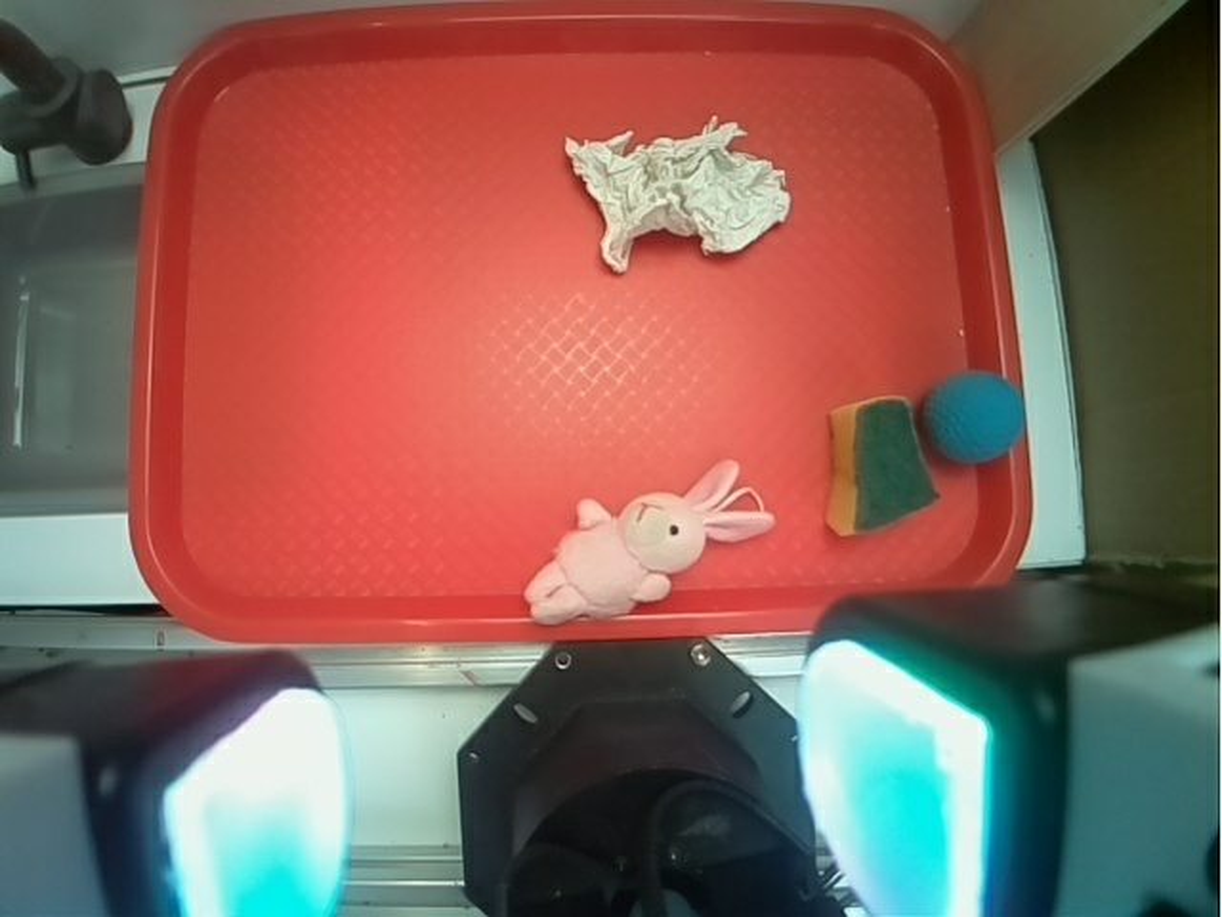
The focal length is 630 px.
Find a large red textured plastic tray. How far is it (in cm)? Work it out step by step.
Location: (342, 285)
Edges: (136, 333), (1010, 306)
Size in pixels = √((1010 - 136)² + (333 - 306)²) = 874 px
Physical size ≈ 40.4 cm
Distance = focal length · physical size / size in pixels = 630 · 40.4 / 874 = 29.1 cm
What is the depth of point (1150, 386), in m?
0.26
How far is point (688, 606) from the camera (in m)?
0.28
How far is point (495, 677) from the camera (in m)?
0.28
